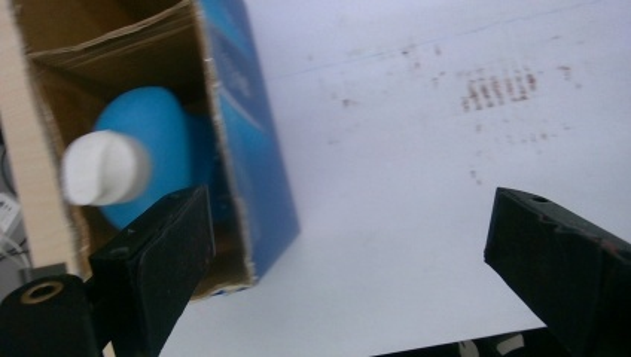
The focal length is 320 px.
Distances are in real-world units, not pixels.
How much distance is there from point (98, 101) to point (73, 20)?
57 millimetres

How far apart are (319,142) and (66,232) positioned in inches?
12.09

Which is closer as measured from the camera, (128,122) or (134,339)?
(134,339)

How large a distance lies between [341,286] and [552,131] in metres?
0.258

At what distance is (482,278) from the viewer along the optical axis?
32.0cm

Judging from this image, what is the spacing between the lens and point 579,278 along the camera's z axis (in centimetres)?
6.6

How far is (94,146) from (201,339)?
0.914 ft

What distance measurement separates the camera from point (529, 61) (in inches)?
12.32

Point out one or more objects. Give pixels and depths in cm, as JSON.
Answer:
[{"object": "white cap", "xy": [127, 158], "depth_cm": 14.3}]

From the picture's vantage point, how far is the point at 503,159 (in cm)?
31.6

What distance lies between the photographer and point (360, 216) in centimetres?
32.7

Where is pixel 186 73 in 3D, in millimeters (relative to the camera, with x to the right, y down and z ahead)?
(-97, -79, 243)

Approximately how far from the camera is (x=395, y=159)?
1.061ft

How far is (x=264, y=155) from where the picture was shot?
24.9cm

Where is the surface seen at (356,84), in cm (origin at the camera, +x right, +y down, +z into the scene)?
(4.1, -9.5, 32.4)

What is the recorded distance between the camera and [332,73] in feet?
1.069

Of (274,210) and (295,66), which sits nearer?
(274,210)

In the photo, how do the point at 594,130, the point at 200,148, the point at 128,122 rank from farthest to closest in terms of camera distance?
the point at 594,130, the point at 200,148, the point at 128,122
